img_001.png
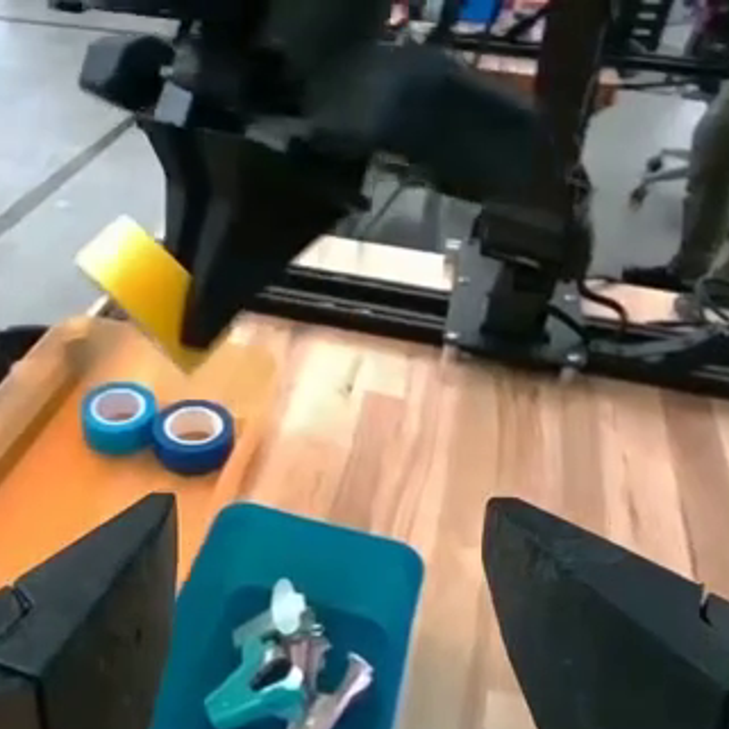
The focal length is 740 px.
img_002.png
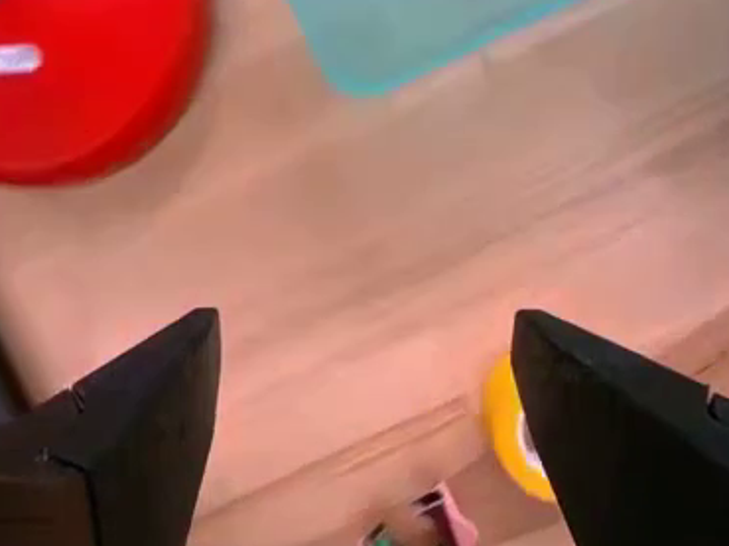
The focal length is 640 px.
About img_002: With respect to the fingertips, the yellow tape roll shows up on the right side of the frame.
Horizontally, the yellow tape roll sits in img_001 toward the left.
